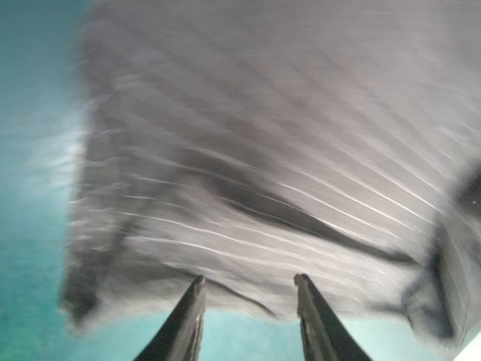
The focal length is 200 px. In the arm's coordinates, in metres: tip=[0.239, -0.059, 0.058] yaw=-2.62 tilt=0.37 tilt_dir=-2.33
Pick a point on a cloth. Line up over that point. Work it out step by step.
Cloth: at (259, 77)
Where the gripper would land: (227, 239)
Offset right in the picture: about 0.018 m
Offset up in the picture: about 0.088 m
Picture right, in the arm's axes = (cos(yaw), sin(yaw)) = (cos(-2.62), sin(-2.62)) = (-0.867, -0.498)
Picture up, in the arm's axes = (-sin(yaw), cos(yaw)) = (0.498, -0.867)
Move = offset right * picture right + offset up * picture up = 0.018 * (-0.867, -0.498) + 0.088 * (0.498, -0.867) = (0.028, -0.085) m
Goal = tip + move = (0.239, -0.059) + (0.028, -0.085) = (0.267, -0.144) m
Length of the move = sqrt(0.028^2 + (-0.085)^2) = 0.089 m
Lined up before moving (within 0.02 m)? 0.089 >= 0.02, so no
